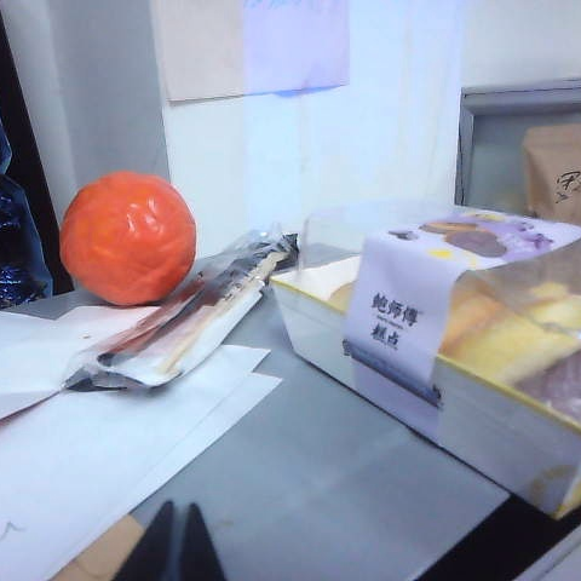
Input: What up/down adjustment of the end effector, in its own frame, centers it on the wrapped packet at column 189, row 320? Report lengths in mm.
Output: 64 mm down
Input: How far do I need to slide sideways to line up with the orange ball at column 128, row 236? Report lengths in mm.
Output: 47 mm left
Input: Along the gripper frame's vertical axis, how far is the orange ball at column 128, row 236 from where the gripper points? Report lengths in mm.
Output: 34 mm down
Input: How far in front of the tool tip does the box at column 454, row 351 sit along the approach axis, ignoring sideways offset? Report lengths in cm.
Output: 6.7 cm
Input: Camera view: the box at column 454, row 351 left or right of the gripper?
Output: right
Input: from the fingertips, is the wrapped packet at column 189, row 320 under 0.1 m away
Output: no
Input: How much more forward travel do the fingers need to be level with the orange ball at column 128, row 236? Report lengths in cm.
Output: 19.8 cm
